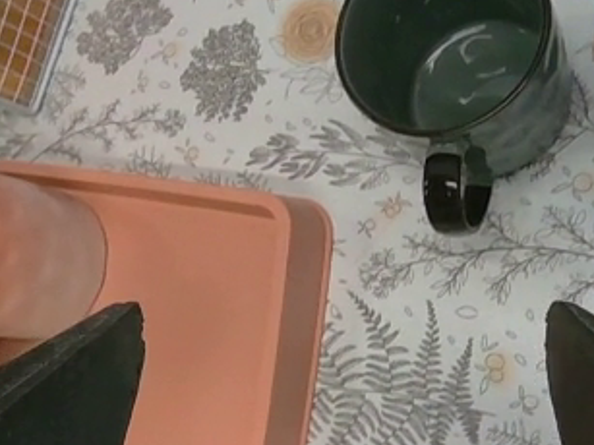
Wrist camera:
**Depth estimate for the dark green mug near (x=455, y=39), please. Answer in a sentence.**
The camera is separated from the dark green mug near (x=455, y=39) by 37.6 centimetres.

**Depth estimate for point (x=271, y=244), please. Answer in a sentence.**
The camera is separated from point (x=271, y=244) by 39.9 centimetres.

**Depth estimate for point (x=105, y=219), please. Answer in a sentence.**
The camera is separated from point (x=105, y=219) by 45.4 centimetres.

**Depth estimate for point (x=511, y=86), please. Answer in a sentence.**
The camera is separated from point (x=511, y=86) by 36.5 centimetres.

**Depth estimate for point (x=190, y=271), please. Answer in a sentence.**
The camera is separated from point (x=190, y=271) by 42.0 centimetres.

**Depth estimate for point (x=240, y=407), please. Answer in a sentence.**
The camera is separated from point (x=240, y=407) by 39.1 centimetres.

